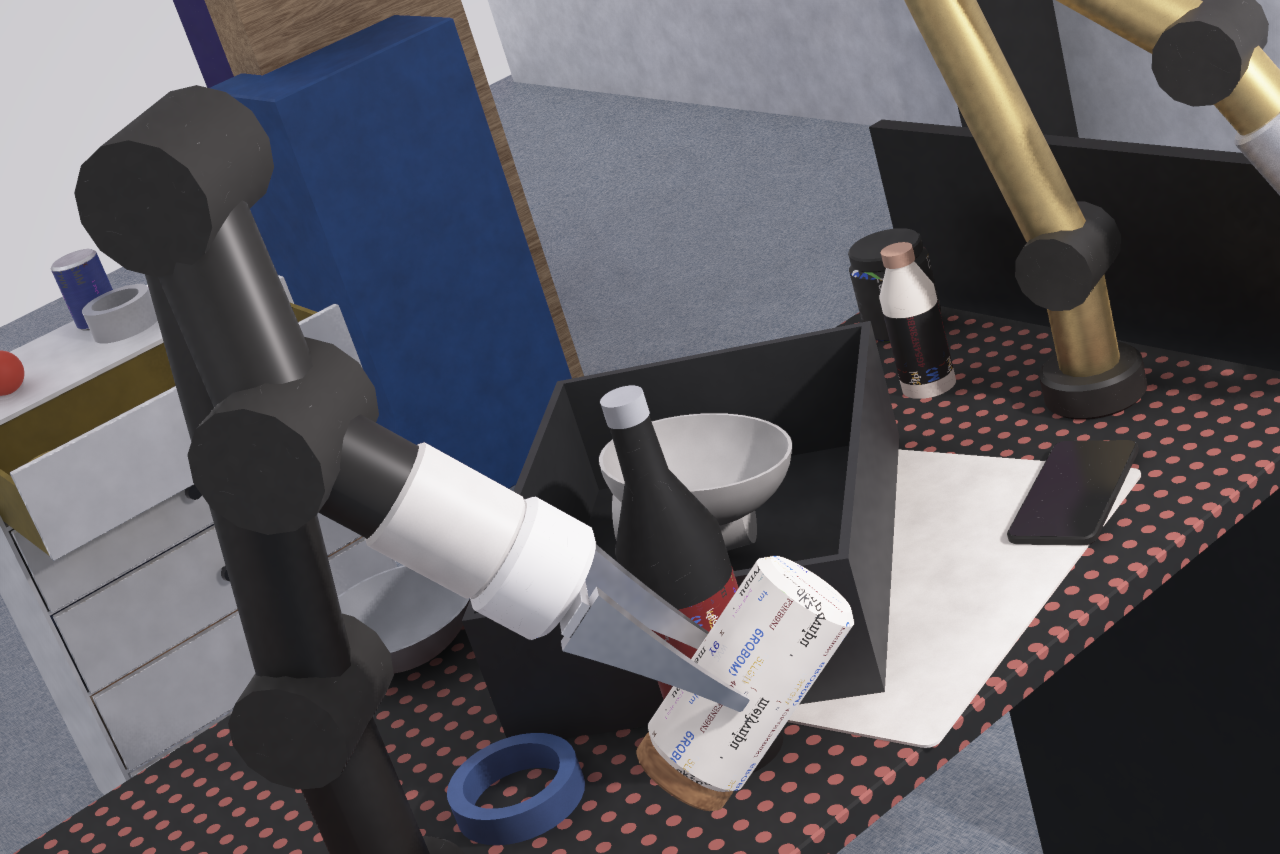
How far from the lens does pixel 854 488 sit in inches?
58.09

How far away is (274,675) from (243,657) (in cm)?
188.3

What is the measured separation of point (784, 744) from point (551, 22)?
5.04 meters

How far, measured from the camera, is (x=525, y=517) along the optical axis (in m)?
1.13

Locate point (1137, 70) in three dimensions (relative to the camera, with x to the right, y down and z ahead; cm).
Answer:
(111.4, -79.8, 432.0)

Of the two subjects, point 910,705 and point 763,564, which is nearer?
point 763,564

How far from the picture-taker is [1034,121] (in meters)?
1.65

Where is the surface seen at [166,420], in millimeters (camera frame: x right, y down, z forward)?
(-664, -9, 2706)

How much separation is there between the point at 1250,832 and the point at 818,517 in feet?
2.50

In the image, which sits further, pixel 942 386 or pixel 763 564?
pixel 942 386

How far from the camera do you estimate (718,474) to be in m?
1.64

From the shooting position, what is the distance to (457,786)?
144.9cm

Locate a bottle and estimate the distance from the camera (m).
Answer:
(914, 325), 1.808 m

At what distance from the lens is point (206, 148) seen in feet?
3.51

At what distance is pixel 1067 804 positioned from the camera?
2.36 m

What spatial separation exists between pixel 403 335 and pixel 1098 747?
5.806ft

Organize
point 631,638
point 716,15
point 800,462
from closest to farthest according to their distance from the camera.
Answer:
point 631,638 → point 800,462 → point 716,15

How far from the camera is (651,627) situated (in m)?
1.21
